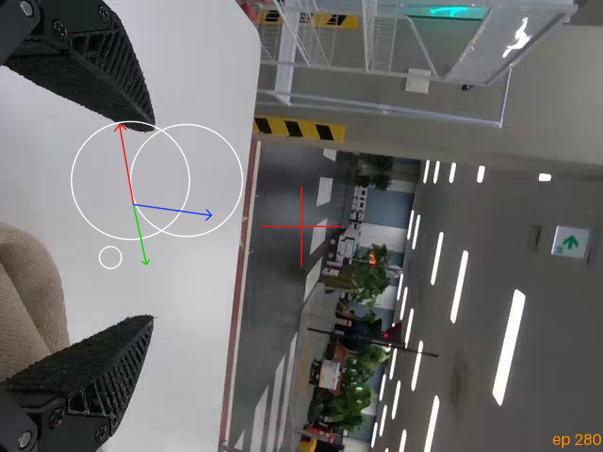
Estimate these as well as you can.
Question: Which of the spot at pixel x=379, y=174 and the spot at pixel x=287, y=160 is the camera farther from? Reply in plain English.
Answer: The spot at pixel x=379, y=174 lies farther out.

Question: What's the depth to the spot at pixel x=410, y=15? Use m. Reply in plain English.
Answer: I'd say 2.02 meters.

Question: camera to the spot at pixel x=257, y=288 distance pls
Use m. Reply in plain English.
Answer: 3.82 meters, roughly.

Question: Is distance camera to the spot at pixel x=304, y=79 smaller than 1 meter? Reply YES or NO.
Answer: NO

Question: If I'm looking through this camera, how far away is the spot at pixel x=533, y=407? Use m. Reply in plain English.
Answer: Around 3.27 meters.

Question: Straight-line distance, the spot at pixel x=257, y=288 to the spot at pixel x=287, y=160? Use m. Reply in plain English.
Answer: Close to 1.51 meters.

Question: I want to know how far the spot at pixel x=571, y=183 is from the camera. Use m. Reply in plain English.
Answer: Around 3.22 meters.

